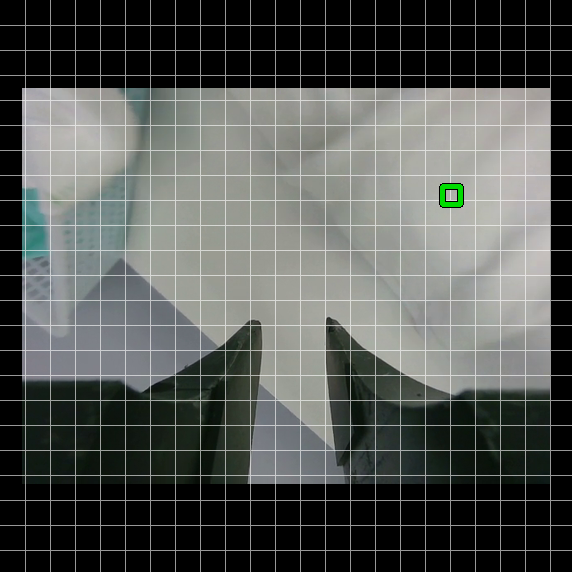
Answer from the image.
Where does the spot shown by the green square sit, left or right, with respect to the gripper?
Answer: Right, as far as I can tell.
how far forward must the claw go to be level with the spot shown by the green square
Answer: Roughly 7.5 cm ahead of the tips.
